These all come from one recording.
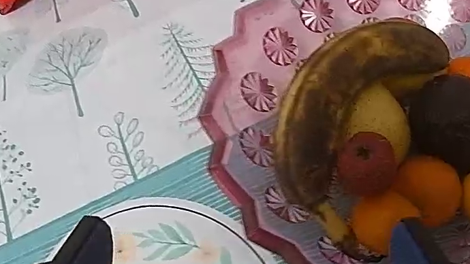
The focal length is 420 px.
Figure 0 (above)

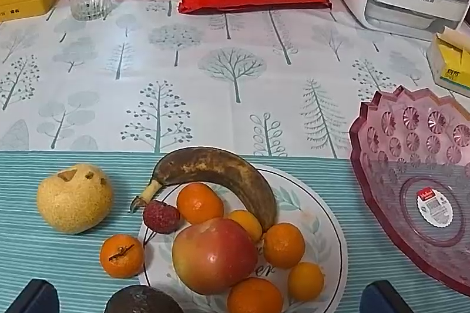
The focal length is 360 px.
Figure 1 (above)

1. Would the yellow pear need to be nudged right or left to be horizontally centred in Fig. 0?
left
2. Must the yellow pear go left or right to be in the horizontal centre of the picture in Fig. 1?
right
